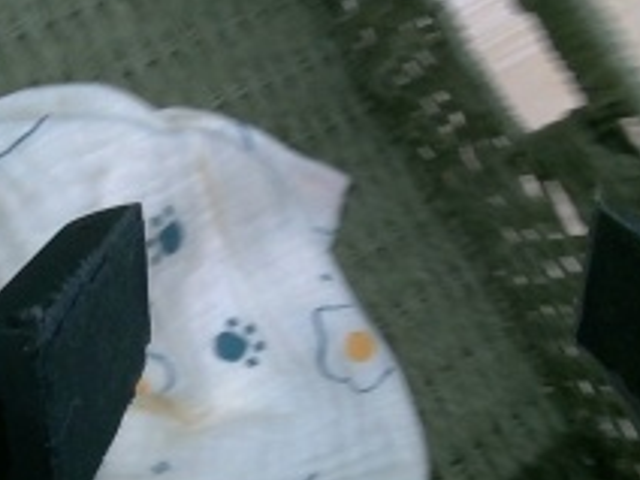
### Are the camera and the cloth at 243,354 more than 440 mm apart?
no

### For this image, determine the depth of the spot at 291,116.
238 mm

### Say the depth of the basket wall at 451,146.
219 mm

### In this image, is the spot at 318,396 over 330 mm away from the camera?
no

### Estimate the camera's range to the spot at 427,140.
230 mm

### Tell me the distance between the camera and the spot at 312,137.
239 mm

